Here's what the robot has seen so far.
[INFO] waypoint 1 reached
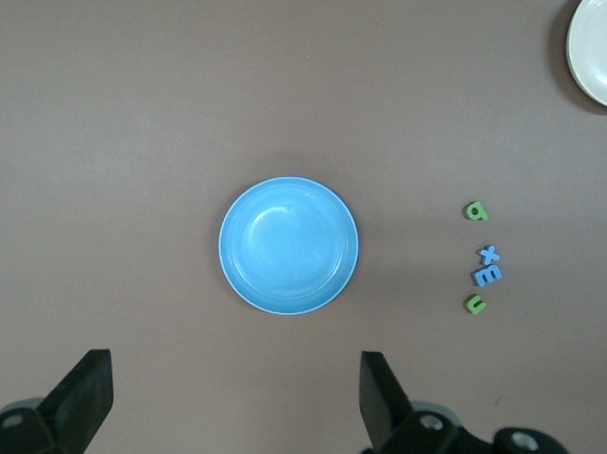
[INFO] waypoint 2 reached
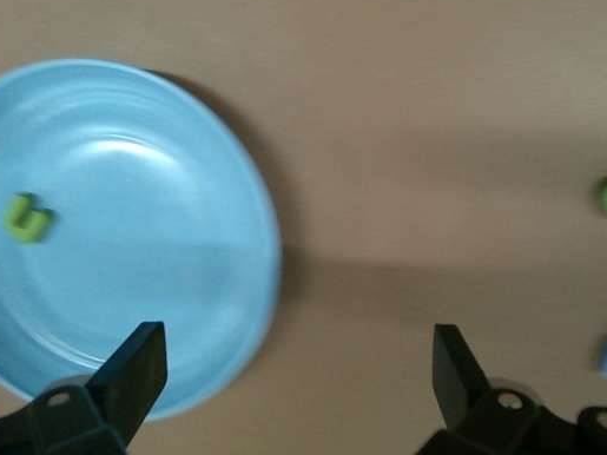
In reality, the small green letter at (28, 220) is 3cm wide.
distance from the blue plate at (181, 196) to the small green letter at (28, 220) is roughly 9cm
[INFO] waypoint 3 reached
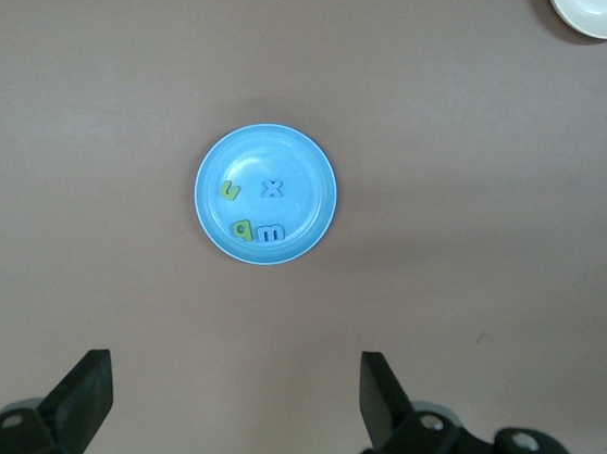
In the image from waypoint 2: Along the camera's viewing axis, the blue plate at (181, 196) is 25cm out.
